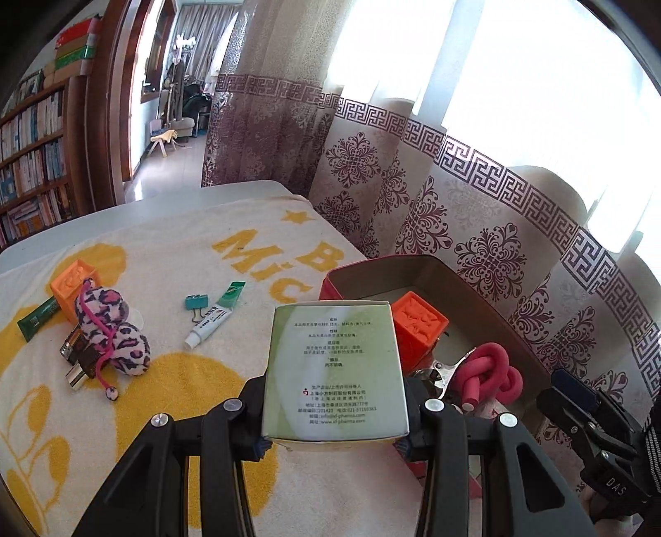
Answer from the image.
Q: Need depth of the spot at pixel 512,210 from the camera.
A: The camera is 11.4 in from the spot at pixel 512,210.
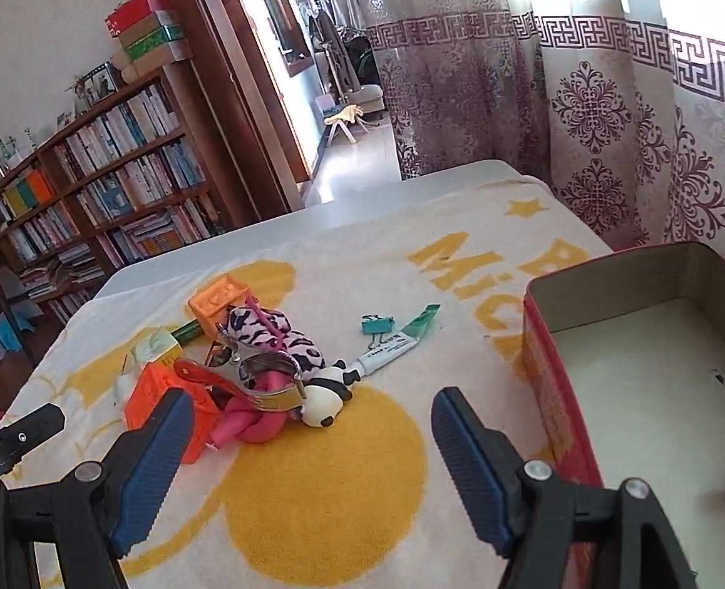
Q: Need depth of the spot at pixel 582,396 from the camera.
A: The camera is 8.5 in from the spot at pixel 582,396.
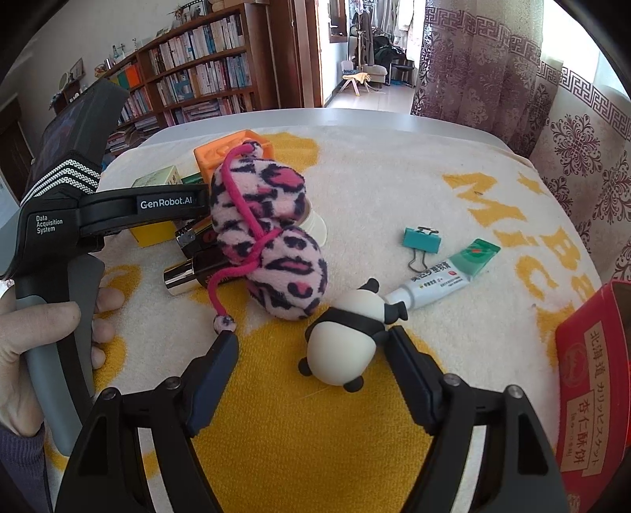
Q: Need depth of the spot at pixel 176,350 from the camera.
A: The camera is 4.7 in from the spot at pixel 176,350.
